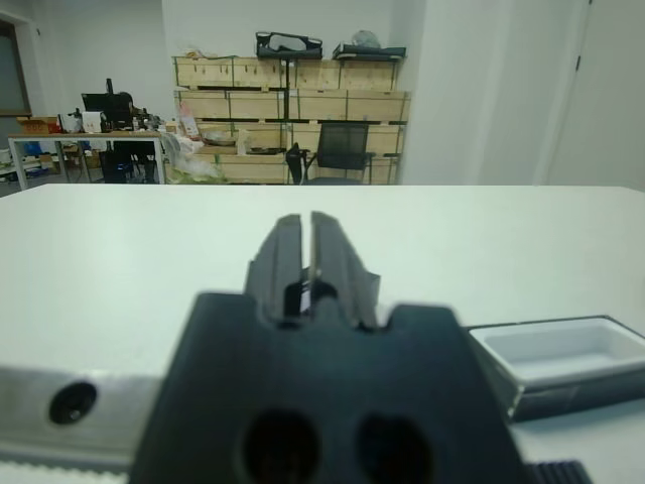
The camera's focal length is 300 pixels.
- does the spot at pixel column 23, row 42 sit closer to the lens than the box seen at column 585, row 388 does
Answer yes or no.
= no
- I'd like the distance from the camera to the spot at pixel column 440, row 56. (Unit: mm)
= 2245
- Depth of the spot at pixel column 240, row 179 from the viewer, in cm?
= 258.0
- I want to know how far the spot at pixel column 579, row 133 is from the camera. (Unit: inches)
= 84.4
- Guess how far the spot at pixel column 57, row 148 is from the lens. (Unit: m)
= 2.917
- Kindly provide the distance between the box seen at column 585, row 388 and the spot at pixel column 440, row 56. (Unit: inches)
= 107.3
